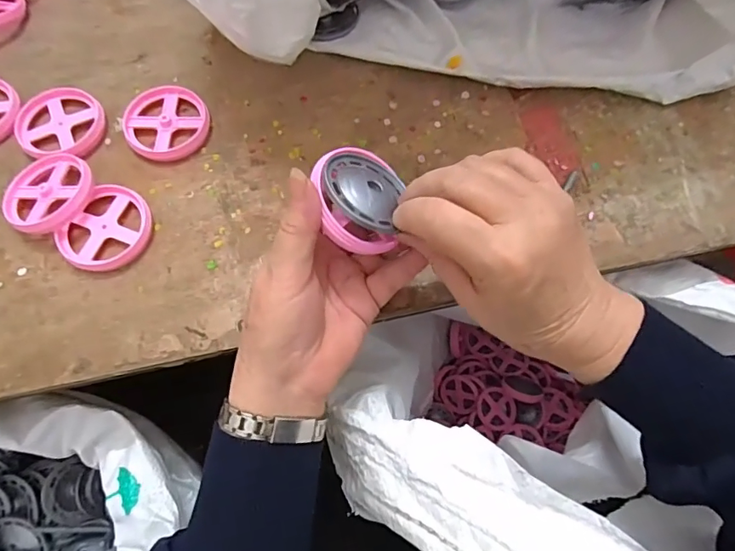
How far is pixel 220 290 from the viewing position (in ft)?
1.09

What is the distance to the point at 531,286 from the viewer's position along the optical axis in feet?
0.73

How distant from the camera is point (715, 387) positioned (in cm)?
25.2

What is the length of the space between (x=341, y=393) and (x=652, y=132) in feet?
1.05

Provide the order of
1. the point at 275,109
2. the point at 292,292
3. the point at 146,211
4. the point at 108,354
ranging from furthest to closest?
the point at 275,109 > the point at 146,211 > the point at 108,354 > the point at 292,292

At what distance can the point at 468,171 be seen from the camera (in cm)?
23.8

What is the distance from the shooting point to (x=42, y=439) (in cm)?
37.4

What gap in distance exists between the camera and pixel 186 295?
1.089 ft

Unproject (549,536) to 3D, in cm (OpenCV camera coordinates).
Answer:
(9.1, 13.2, 24.1)

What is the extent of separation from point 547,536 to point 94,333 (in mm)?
300

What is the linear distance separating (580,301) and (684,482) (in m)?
0.12

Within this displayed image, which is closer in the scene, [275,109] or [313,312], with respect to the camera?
[313,312]

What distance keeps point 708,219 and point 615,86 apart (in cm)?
12.4

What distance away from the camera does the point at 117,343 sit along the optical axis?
1.049 ft

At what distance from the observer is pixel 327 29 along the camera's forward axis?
0.41 metres

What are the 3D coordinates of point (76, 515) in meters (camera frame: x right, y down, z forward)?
(-0.272, 0.225, 0.449)

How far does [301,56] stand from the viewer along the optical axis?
40.7cm

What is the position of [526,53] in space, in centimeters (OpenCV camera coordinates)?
(13.4, -18.8, 40.5)

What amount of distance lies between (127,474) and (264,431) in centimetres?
17.3

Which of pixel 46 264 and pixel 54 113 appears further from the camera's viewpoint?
pixel 54 113

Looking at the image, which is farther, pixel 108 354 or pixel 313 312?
pixel 108 354

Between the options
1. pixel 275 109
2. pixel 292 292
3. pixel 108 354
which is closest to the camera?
pixel 292 292

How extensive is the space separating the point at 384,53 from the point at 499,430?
0.57 metres
